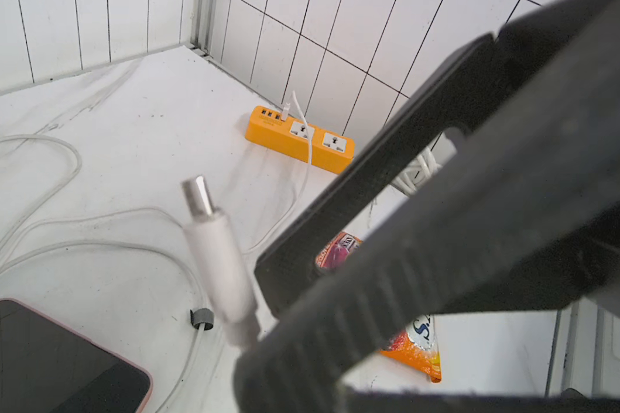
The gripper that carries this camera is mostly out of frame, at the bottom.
Question: Does the end effector need a leftward or rightward shift to align with the phone seen at (17, 368)?
Answer: Left.

Question: If I'm looking through this camera, how far away is the phone seen at (17, 368)? Write numbers in words.
Answer: Twenty-eight centimetres.

